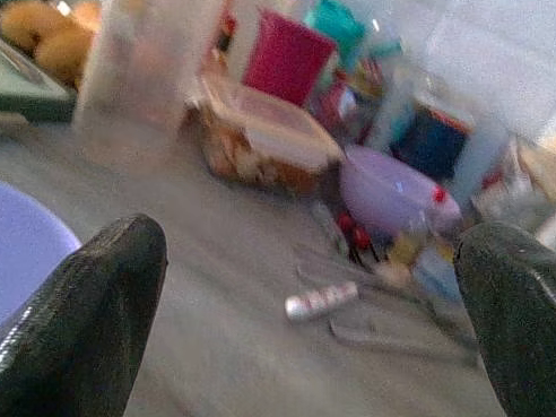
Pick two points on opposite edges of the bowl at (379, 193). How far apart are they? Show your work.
True size ≈ 12.4 cm
Edges: (340, 176), (451, 226)
Size in pixels = sqrt((451 - 340)^2 + (226 - 176)^2) = 122 px
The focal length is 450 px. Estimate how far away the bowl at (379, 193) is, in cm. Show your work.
Depth = focal length * true size / size in pixels = 450 * 12.4 / 122 = 45.7 cm
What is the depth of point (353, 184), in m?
0.465
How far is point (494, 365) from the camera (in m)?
0.083
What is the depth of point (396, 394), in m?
0.267
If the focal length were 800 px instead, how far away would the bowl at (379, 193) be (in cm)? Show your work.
Depth = focal length * true size / size in pixels = 800 * 12.4 / 122 = 81.3 cm
